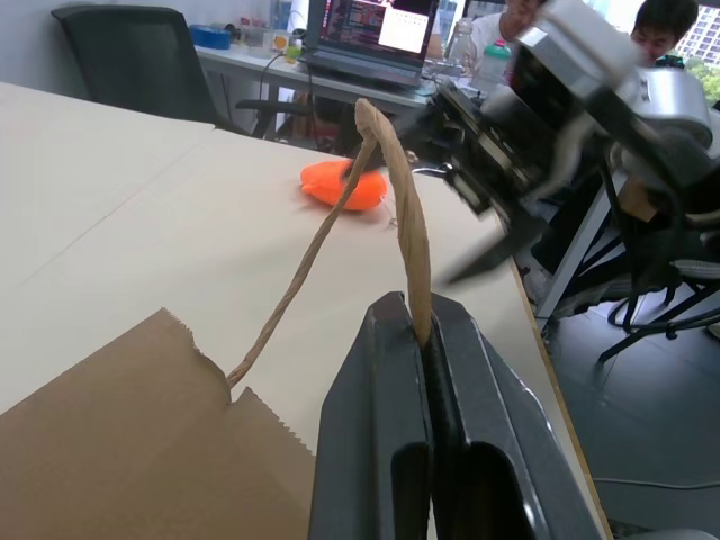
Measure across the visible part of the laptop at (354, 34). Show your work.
Actual size ≈ 29.7 cm
Opposite edges: (308, 28), (426, 44)
Size in pixels = √((426 - 308)² + (44 - 28)²) = 119 px
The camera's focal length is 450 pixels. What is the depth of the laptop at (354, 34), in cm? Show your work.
Distance = focal length · actual size / size in pixels = 450 · 29.7 / 119 = 112.3 cm
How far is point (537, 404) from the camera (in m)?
0.07
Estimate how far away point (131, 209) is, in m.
0.47
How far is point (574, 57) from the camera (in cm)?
18.0
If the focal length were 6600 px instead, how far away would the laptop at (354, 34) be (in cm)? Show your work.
Distance = focal length · actual size / size in pixels = 6600 · 29.7 / 119 = 1647.2 cm
